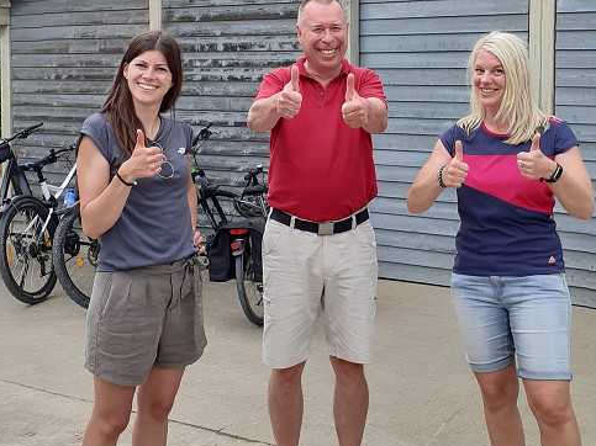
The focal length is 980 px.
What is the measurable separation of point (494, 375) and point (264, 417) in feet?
5.47

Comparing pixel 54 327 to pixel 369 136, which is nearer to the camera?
pixel 369 136

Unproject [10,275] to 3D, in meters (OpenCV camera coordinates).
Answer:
(-2.04, 0.37, 7.03)

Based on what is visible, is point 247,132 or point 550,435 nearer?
point 550,435

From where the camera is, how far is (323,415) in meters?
4.72

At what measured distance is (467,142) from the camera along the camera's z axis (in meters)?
3.31

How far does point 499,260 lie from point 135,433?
135 centimetres

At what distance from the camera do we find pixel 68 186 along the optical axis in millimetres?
8069

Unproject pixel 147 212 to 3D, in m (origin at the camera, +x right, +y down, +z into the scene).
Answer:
(-0.49, -0.03, 3.18)

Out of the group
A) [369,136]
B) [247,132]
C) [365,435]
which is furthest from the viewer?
[247,132]

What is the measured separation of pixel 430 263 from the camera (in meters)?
7.48

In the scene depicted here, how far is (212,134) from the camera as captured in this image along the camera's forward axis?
27.7ft

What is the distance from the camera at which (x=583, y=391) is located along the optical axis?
503 cm

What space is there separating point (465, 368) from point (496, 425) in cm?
209

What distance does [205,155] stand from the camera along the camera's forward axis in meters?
8.53

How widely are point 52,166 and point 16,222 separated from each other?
2.33 m

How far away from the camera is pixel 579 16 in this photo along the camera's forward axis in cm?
666

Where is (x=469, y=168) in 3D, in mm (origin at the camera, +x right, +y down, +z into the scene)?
(569, -182, 3261)

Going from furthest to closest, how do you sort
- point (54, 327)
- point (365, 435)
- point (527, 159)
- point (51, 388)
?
point (54, 327) > point (51, 388) > point (365, 435) > point (527, 159)

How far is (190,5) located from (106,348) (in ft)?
19.2

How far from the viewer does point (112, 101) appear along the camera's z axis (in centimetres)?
318

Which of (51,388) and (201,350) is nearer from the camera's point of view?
(201,350)

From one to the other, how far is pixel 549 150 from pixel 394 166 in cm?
448
